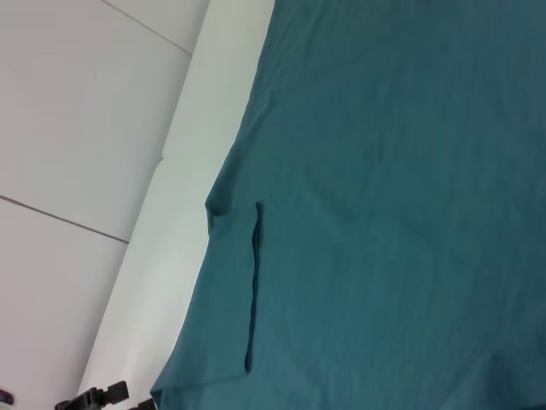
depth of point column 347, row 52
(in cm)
about 55.0 cm
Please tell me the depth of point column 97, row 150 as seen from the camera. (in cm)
about 88.5 cm
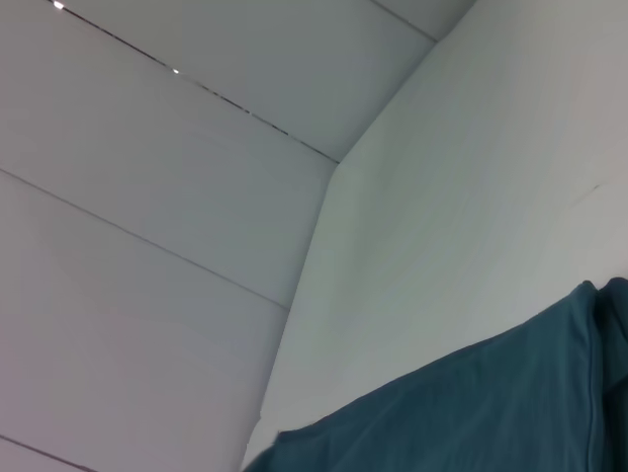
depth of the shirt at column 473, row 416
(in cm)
about 46.2 cm
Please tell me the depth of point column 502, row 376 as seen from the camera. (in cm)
about 45.1 cm
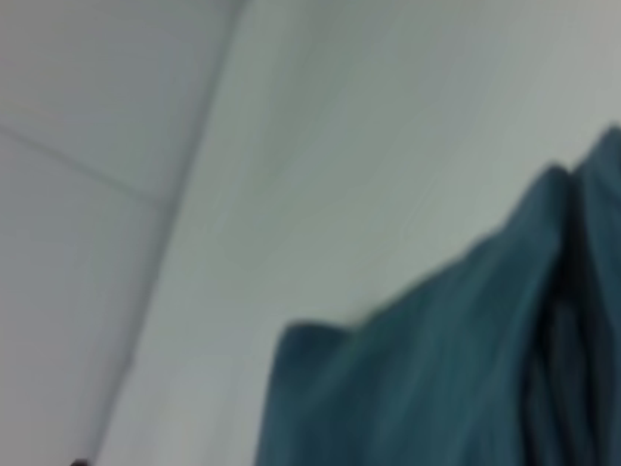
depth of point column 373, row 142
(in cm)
about 65.7 cm
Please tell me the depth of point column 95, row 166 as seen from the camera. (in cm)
about 107.4 cm
